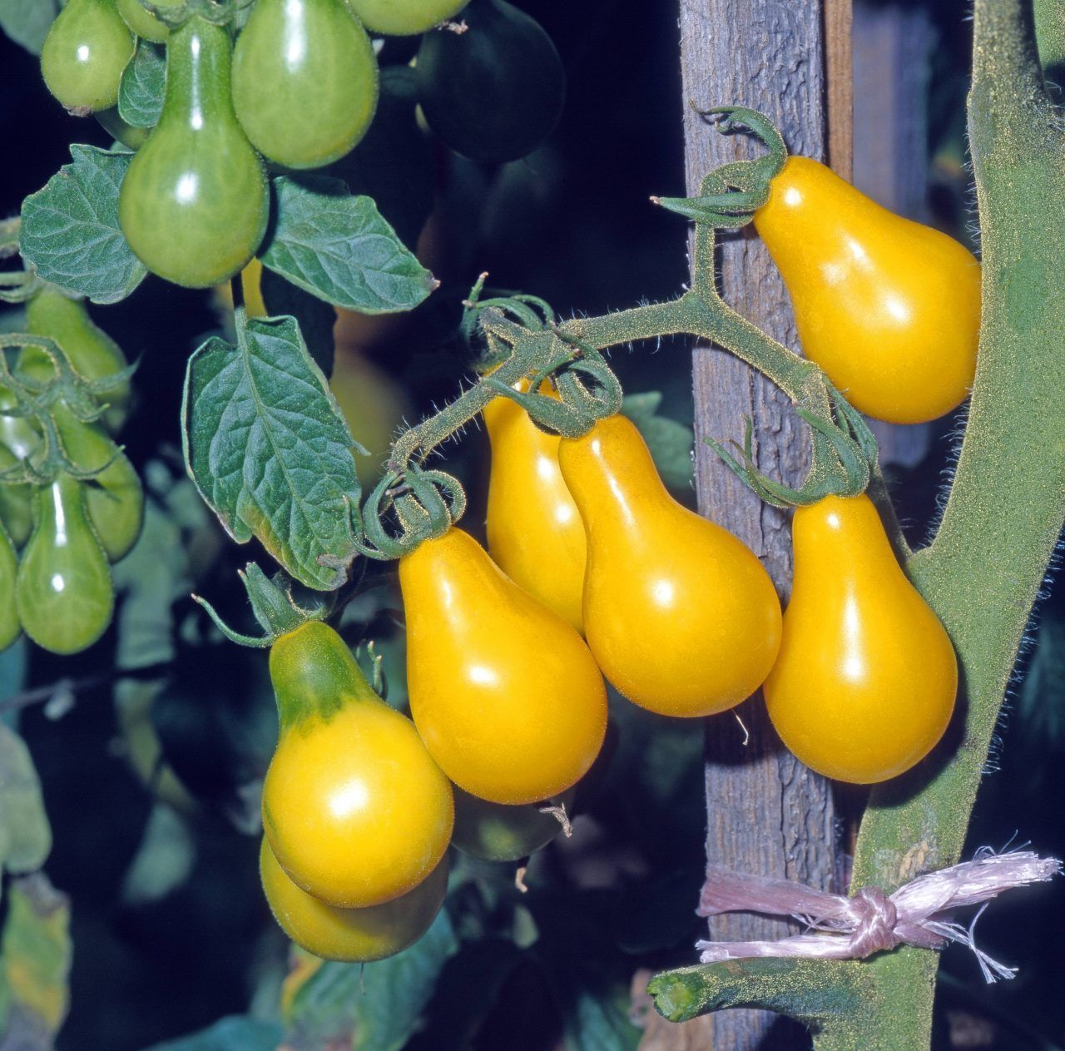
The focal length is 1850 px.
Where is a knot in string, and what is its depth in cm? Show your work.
Position in the image: (874, 922)
Edges: (870, 955), (874, 887)
Span in pixels = √((874 - 870)² + (955 - 887)²) = 68 px
Actual span ≈ 1.2 cm
Distance from the camera = focal length × actual span / span in pixels = 1850 × 1.2 / 68 = 32.6 cm
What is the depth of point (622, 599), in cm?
29.8
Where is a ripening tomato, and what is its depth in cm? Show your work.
Position in the image: (665, 583)
Edges: (588, 434), (729, 707)
Span in pixels = √((729 - 588)² + (707 - 434)²) = 307 px
Actual span ≈ 5.0 cm
Distance from the camera = focal length × actual span / span in pixels = 1850 × 5.0 / 307 = 30.1 cm
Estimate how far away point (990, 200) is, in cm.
31.0
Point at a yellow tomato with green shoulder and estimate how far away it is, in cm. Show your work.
Position in the image: (349, 780)
Edges: (301, 627), (384, 901)
Span in pixels = √((384 - 301)² + (901 - 627)²) = 286 px
Actual span ≈ 4.7 cm
Distance from the camera = focal length × actual span / span in pixels = 1850 × 4.7 / 286 = 30.4 cm
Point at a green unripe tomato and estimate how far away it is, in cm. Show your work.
Position in the image: (195, 171)
Edges: (190, 286), (201, 18)
Span in pixels = √((201 - 190)² + (286 - 18)²) = 268 px
Actual span ≈ 4.2 cm
Distance from the camera = focal length × actual span / span in pixels = 1850 × 4.2 / 268 = 29.0 cm
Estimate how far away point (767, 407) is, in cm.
33.3
